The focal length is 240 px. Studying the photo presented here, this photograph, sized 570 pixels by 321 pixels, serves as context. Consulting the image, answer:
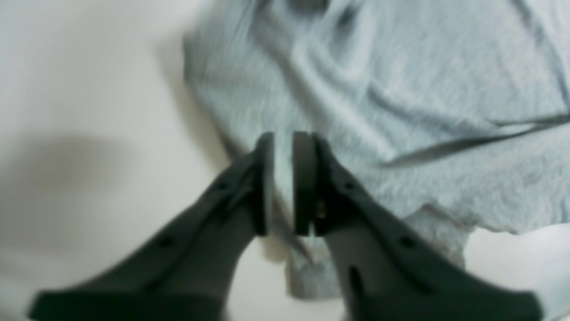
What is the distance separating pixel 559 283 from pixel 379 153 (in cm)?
23.3

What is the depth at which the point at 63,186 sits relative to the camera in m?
0.207

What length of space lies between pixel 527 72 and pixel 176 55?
1.122 feet

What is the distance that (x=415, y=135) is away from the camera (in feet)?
0.729

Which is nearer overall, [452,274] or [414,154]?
[452,274]

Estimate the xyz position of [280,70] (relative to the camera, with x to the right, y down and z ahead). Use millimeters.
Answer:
(-8, -79, 206)

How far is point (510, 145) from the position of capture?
0.224 metres

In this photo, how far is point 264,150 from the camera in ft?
0.336

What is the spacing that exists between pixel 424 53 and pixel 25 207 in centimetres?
38.3

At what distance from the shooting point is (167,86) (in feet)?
0.714

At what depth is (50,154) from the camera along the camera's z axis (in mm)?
207

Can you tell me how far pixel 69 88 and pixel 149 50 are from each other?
0.077 metres

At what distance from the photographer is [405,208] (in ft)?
0.697

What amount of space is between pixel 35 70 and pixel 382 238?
0.306m

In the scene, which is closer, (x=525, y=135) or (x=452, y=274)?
(x=452, y=274)

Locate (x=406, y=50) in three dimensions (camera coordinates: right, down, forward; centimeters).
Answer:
(10.9, -10.5, 22.4)

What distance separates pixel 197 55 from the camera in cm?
21.3

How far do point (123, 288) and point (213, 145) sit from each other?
0.586 feet

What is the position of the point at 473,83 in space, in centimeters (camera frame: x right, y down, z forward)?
(17.7, -7.6, 23.1)

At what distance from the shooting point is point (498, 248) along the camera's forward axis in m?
0.236

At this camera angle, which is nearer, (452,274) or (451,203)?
(452,274)
